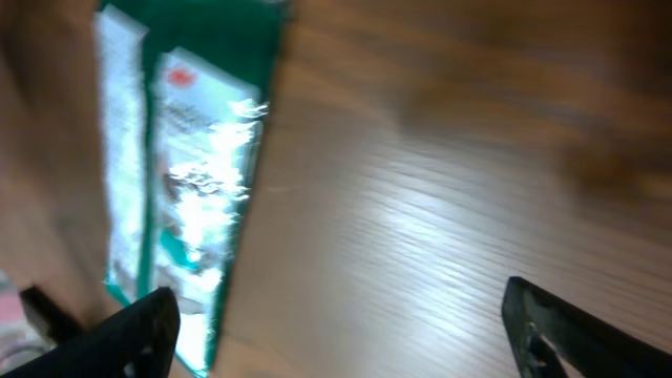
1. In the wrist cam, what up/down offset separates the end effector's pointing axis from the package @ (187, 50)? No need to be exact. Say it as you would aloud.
six centimetres up
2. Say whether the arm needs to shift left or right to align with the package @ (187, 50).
left
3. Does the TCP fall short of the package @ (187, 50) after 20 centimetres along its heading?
no
